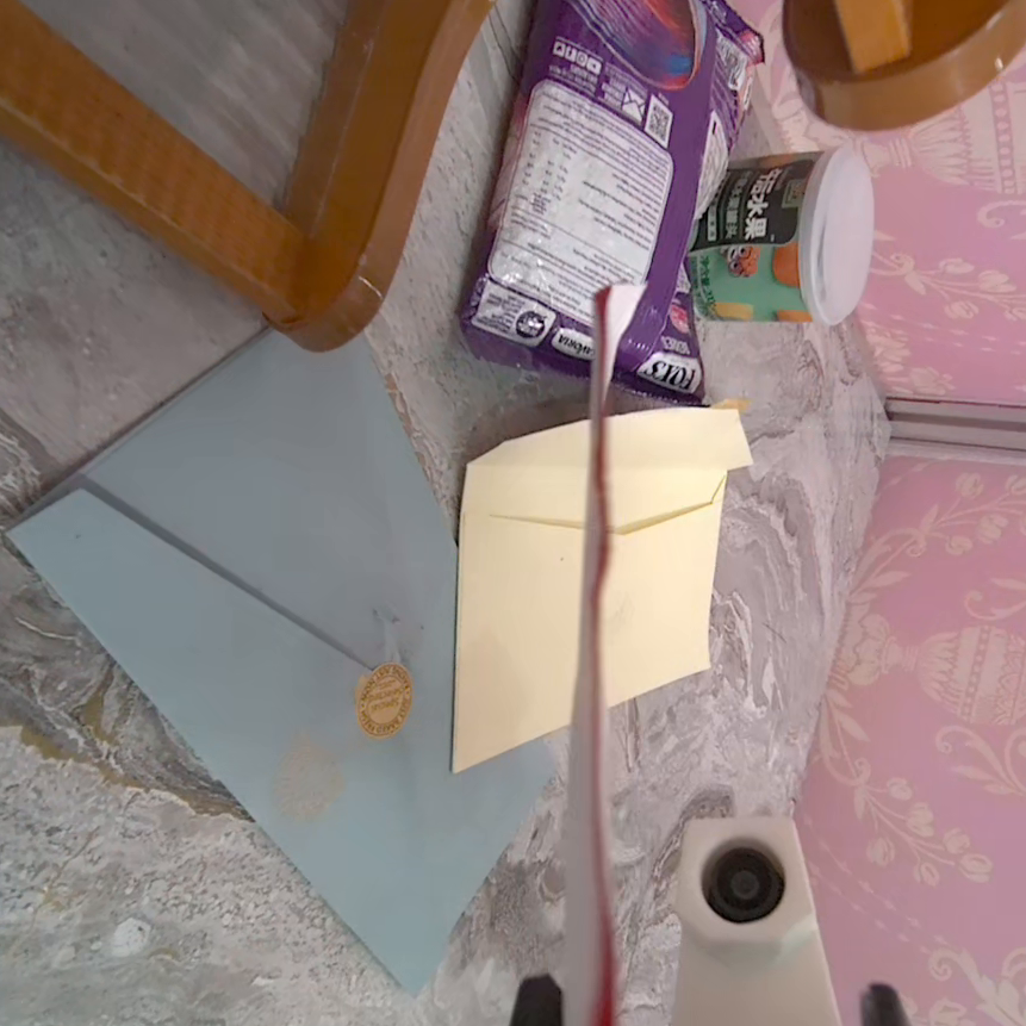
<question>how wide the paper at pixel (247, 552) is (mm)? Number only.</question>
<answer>106</answer>
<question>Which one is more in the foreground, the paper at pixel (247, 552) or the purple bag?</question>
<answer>paper</answer>
